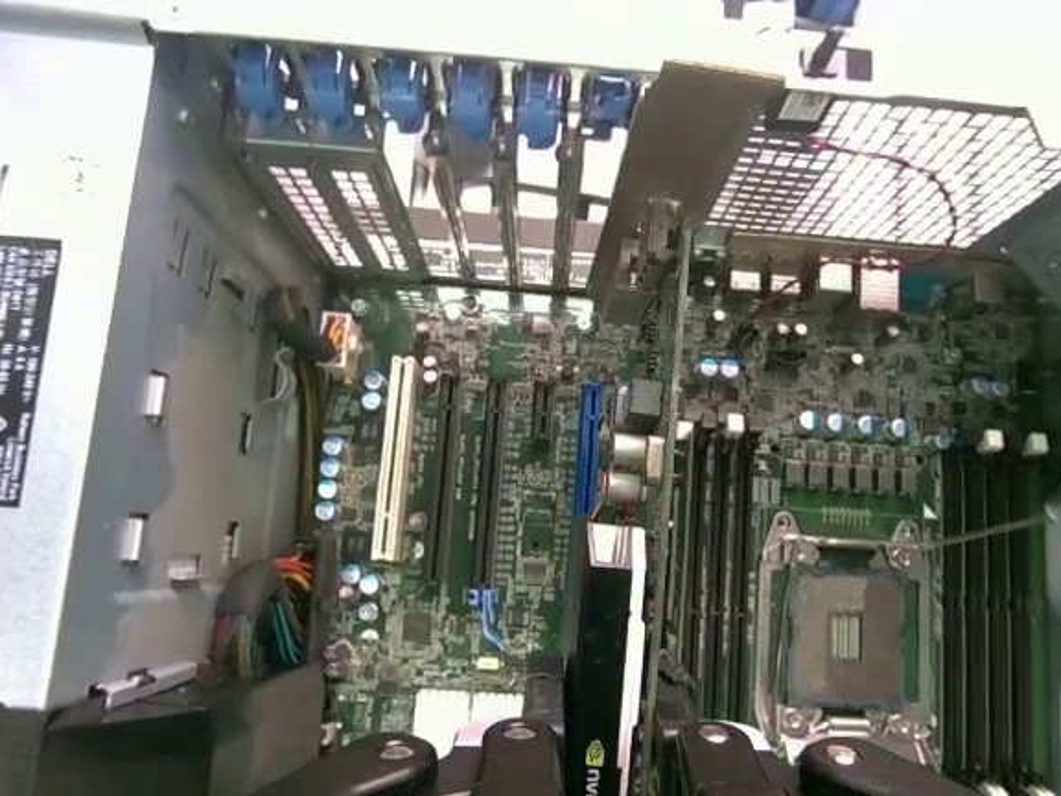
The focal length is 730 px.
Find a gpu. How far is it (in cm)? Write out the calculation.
Position in the image: (603, 728)
Edge pixels: (565, 698), (639, 700)
Size in pixels = √((639 − 565)² + (700 − 698)²) = 74 px
Real size ≈ 1.3 cm
Depth = focal length × real size ÷ size in pixels = 730 × 1.3 ÷ 74 = 12.8 cm
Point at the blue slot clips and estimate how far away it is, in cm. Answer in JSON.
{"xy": [472, 104], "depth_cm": 20.8}
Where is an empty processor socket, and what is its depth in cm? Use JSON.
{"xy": [846, 638], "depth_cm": 31.0}
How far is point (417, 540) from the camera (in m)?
0.308
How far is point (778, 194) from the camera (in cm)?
26.7
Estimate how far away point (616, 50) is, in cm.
18.1
